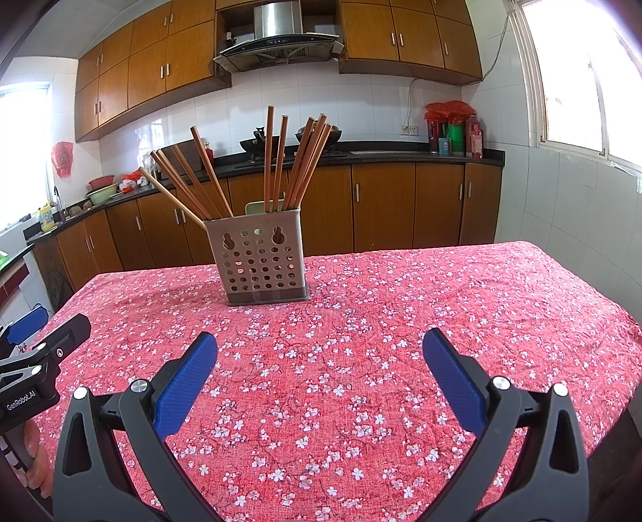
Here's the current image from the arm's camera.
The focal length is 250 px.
For the point at x=246, y=288 versus the point at x=232, y=187, the deeper object is the point at x=232, y=187.
From the camera's viewpoint, the closer of the point at x=495, y=101 and the point at x=215, y=117 is the point at x=495, y=101.
Seen from the camera, the point at x=345, y=229 lies further off than the point at x=248, y=451 by about 143 centimetres.
From the lens, the point at x=297, y=98 is about 169 centimetres away.
